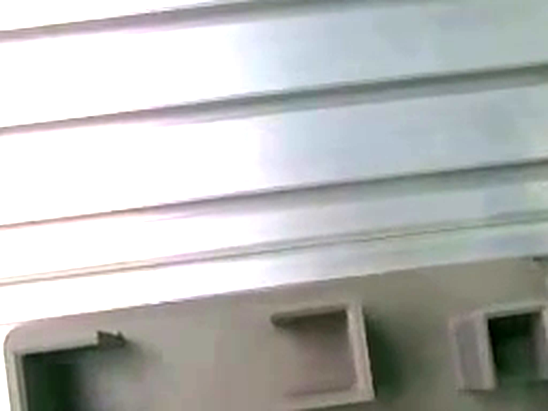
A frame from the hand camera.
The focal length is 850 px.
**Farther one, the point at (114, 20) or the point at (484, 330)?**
The point at (114, 20).

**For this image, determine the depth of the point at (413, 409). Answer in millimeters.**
~327 mm.

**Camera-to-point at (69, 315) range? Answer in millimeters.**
~342 mm.

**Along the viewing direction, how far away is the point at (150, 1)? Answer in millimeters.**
~366 mm.

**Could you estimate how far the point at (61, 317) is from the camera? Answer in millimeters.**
~341 mm.

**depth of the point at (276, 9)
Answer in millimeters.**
~364 mm.

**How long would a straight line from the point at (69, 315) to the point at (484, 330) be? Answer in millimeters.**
~163 mm.

